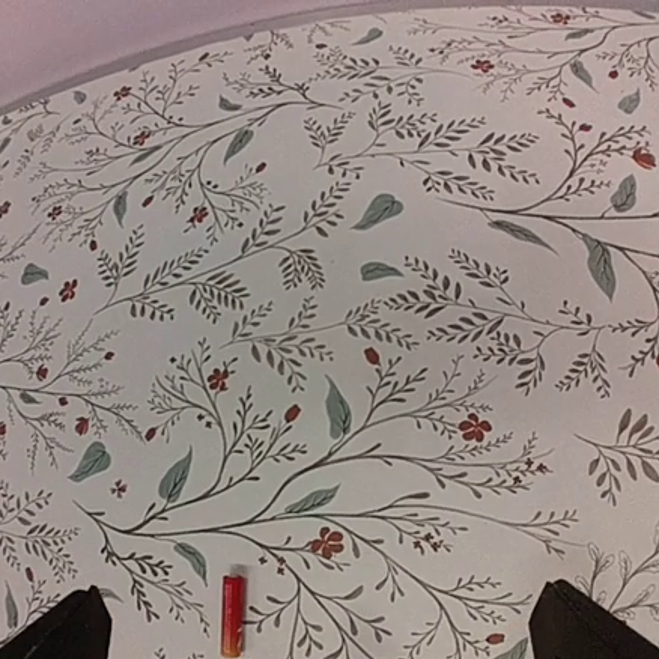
From the hand's current position, the orange-red battery @ (x=235, y=586) is to the left.
In the gripper's forward direction, the gap from the tips to the floral table cloth @ (x=385, y=315) measures 18.9cm.
In the pointing direction, the distance still to close between the jaws and the orange-red battery @ (x=235, y=586) is 10.6cm.
Centering the tool tip on the floral table cloth @ (x=385, y=315) calls for a sideways translation of 3.8cm to the right.
